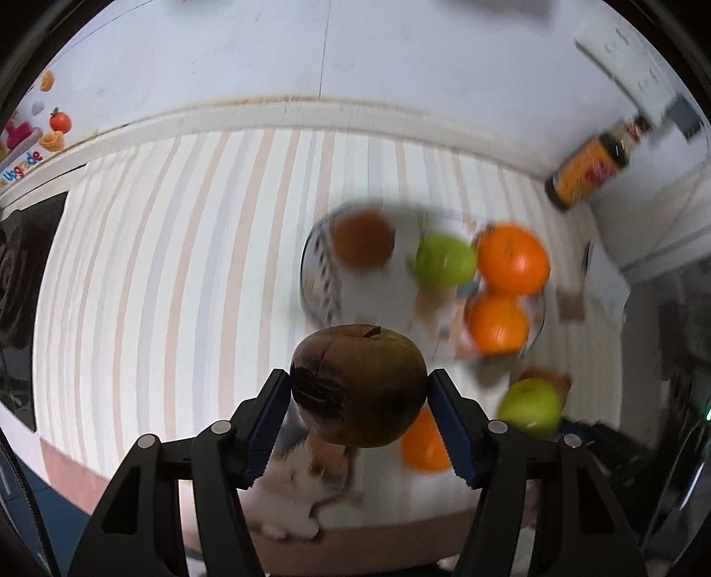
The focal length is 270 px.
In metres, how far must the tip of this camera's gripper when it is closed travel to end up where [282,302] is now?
0.15

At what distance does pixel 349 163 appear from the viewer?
0.998ft

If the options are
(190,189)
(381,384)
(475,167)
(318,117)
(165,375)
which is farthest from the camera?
(475,167)

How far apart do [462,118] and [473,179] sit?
9.1 cm

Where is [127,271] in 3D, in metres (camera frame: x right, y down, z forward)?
(-0.264, -0.034, 0.230)

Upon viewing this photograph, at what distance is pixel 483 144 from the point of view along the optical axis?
0.32 metres

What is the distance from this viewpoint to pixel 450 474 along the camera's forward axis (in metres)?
0.25

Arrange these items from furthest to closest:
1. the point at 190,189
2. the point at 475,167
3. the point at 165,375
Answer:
the point at 475,167
the point at 190,189
the point at 165,375

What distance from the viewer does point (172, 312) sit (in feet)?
0.77

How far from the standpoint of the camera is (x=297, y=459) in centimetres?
23.0

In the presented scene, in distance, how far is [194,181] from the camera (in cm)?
26.4

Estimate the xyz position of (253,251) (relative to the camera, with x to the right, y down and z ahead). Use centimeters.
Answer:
(-10.6, -5.1, 26.3)

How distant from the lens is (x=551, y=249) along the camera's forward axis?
1.130 ft

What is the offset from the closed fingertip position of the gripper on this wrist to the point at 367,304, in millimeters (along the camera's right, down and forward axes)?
(10, -32, 134)

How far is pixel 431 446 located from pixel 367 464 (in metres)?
0.07

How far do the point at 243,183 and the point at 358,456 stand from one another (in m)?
0.32

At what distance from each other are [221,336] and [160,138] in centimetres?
31.2

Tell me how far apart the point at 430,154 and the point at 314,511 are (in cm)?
46.1

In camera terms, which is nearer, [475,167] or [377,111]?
[377,111]

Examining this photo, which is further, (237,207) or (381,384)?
(237,207)

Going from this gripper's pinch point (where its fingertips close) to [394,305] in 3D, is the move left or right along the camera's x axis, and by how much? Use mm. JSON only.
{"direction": "right", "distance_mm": 38}

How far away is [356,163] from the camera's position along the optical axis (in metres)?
0.31

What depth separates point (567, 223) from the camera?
36.9cm

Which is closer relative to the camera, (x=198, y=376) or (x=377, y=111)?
(x=198, y=376)

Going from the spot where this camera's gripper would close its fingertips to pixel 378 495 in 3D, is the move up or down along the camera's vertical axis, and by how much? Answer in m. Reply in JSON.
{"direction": "down", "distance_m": 0.171}

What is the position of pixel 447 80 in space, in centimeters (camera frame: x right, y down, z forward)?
(10.7, -26.3, 23.2)

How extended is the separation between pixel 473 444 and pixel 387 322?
20.1 cm
